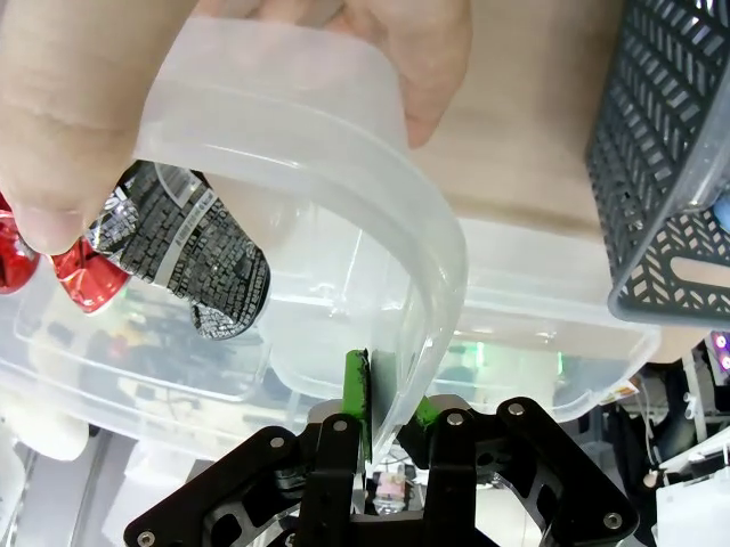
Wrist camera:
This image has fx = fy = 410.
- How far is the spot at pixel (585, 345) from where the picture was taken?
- 447 mm
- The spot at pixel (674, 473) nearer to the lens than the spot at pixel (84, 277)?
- No
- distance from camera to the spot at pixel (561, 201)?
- 298 mm
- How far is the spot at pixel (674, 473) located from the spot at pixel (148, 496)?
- 1836 mm
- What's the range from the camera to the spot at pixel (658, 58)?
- 137 mm
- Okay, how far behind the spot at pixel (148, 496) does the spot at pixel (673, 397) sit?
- 893 mm
